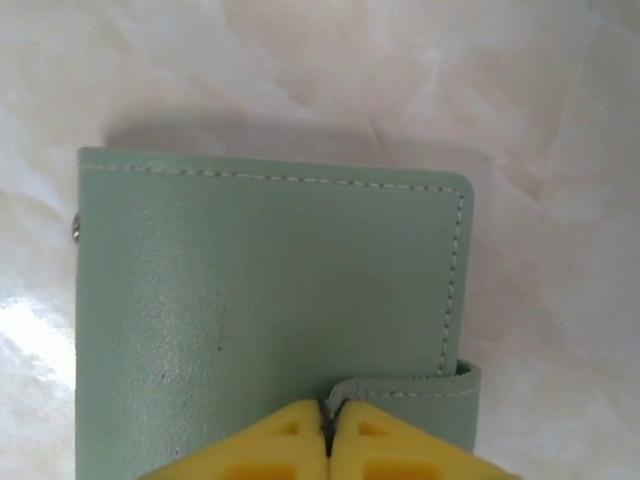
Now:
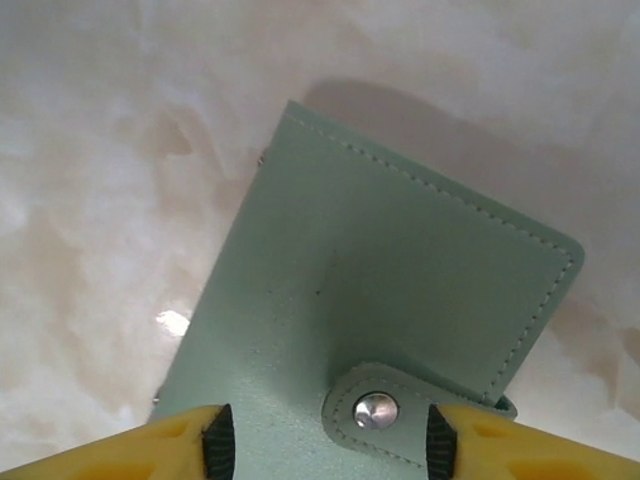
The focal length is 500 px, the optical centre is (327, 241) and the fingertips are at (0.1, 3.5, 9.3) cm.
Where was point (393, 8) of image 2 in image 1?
[165, 18]
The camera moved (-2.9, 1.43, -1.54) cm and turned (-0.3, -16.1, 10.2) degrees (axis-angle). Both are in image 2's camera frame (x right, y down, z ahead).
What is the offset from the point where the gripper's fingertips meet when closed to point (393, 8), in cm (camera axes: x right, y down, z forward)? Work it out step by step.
Match in image 1: (165, 18)
Lens distortion: small
With the camera's turn undone = (165, 18) rotated by (0.3, 16.1, -10.2) degrees = (275, 46)
Disparity in x = 275 - 393 = -118 px
Pixels from centre = 275 - 327 = -52 px
Depth = (focal length * move right - pixels from centre * move ahead) / disparity = (500 * (-2.9) - (-52) * (-1.54)) / (-118) = (-1450 - 80.08) / (-118) = -1530.08 / (-118) = 13.0 cm
Right of the camera = (x - centre x) * depth / focal length = (393 - 327) * 13.0 / 500 = 1.7 cm
Down from the camera = (y - centre y) * depth / focal length = (8 - 241) * 13.0 / 500 = -6.1 cm
From the fingertips = (right, down, depth) - fingertips = (1.7, -6.1, 13.0) - (0.1, 3.5, 9.3) = (1.6, -9.6, 3.7) cm
Between the fingers? no
